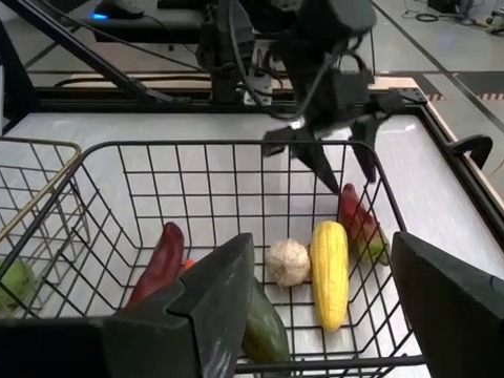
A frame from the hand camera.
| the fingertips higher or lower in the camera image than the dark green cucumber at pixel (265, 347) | higher |
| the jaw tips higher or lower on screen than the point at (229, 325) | higher |
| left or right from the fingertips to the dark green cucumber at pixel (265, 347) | left |
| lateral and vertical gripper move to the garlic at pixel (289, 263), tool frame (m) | left: 0.013 and down: 0.130 |
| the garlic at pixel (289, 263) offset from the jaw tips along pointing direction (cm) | 19.7 |
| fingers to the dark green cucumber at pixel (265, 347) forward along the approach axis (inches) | 5.2 |
